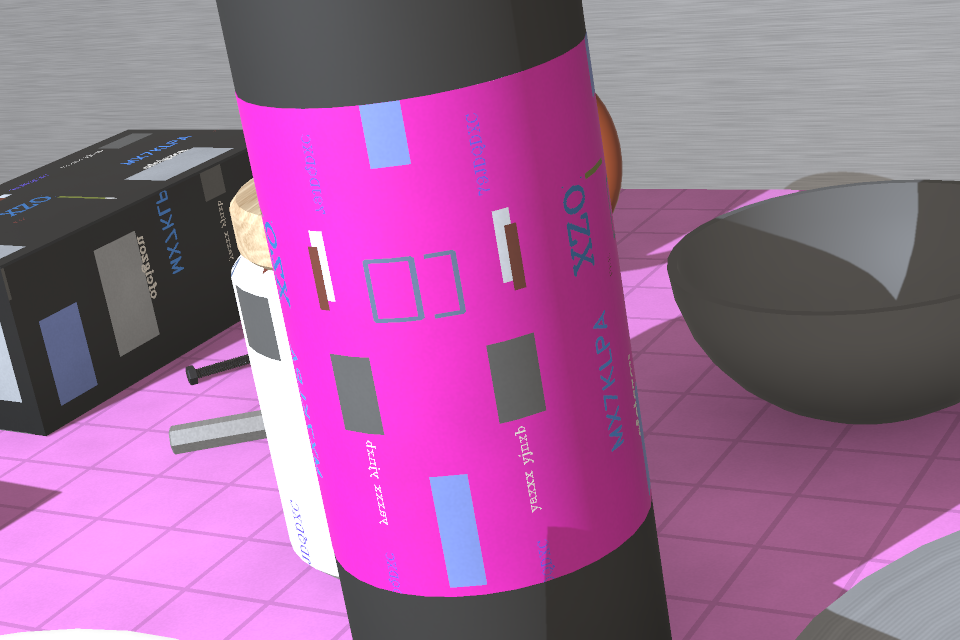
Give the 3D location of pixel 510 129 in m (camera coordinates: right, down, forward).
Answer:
(0.006, -0.038, 0.348)

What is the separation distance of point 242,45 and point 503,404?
91 mm

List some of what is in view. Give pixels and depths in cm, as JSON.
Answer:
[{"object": "bolt", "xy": [214, 368], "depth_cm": 64.0}]

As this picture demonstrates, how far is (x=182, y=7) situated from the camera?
105.4 cm

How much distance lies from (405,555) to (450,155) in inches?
3.58

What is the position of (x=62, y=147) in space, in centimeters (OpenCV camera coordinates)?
(-27.4, -11.3, 115.0)

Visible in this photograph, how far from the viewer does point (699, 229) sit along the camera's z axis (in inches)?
21.99

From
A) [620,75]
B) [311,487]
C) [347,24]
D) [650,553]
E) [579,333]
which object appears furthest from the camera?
[620,75]

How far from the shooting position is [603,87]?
0.933m

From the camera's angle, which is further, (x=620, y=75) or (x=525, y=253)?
(x=620, y=75)

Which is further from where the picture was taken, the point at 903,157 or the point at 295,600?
the point at 903,157

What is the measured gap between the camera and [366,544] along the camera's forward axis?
1.266 feet

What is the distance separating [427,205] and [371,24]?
37 mm

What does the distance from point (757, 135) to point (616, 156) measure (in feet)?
0.933

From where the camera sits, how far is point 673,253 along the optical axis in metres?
0.541

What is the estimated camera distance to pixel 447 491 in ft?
1.215

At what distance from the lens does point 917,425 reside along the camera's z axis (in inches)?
20.16

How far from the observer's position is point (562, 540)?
0.378 m
